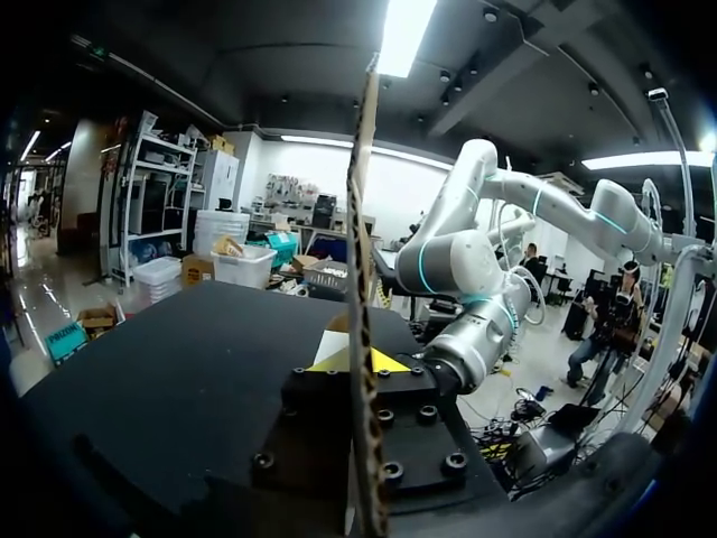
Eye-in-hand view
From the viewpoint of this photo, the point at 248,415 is 0.236 m away.
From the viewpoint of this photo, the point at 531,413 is 1.038 m away.
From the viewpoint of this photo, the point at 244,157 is 4.088 m away.
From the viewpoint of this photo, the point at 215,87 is 2.646 m away.
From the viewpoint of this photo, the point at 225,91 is 2.935 m away.
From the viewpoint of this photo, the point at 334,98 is 3.754 m away.
